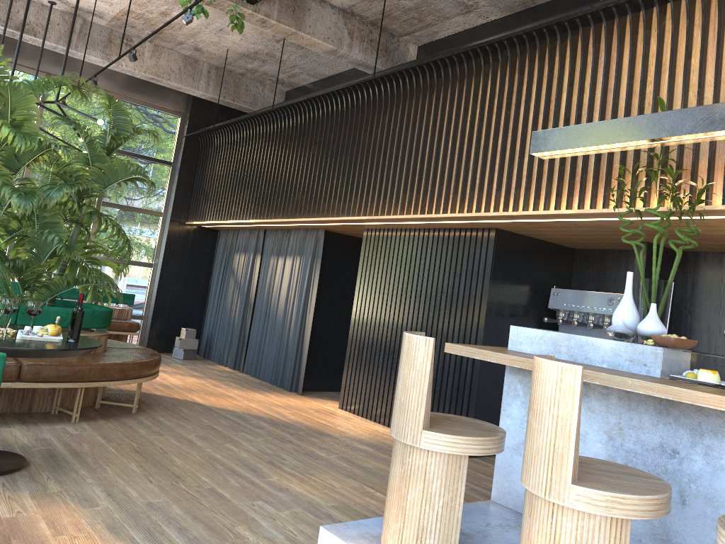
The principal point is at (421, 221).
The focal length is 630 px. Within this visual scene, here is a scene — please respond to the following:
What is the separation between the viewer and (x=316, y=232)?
25.9 ft

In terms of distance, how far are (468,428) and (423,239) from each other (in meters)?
3.58

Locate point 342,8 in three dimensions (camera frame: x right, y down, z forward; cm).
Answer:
(-91, -242, 714)

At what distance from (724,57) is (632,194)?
3.41 ft

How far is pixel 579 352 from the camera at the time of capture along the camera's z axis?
3540 millimetres

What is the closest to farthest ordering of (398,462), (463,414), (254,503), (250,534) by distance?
1. (398,462)
2. (250,534)
3. (254,503)
4. (463,414)

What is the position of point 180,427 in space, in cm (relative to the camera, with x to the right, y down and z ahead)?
(-199, 170, 519)

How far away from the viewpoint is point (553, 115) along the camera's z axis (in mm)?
4859

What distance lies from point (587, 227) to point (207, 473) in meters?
3.25

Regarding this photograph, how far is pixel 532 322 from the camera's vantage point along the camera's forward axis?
6024 mm

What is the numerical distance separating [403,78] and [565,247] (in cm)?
236

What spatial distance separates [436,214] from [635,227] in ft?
5.53

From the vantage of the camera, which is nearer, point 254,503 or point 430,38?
point 254,503

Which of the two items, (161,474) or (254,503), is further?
(161,474)

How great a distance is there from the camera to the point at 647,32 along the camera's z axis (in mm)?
4293

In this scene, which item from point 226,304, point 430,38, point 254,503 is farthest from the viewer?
point 226,304

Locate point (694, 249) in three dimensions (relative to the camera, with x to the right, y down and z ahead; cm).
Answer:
(235, 24, 544)

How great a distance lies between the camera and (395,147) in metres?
6.21

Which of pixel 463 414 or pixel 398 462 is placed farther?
pixel 463 414

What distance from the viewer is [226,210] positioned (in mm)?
9030

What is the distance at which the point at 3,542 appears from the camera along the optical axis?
108 inches

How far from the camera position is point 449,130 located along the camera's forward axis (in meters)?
5.71

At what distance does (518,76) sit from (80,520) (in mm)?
4143
